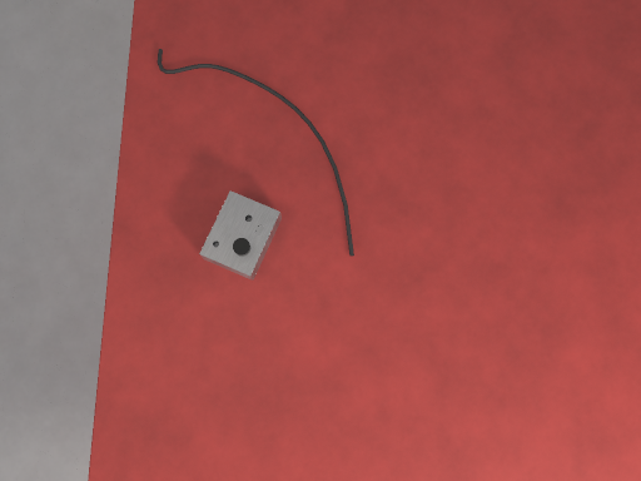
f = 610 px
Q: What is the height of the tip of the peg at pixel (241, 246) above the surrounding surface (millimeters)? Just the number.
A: 8
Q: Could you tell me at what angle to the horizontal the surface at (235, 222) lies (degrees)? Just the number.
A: 0
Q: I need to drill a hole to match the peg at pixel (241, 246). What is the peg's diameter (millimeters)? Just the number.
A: 22
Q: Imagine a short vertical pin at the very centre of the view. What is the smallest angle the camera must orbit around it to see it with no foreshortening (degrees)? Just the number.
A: 77
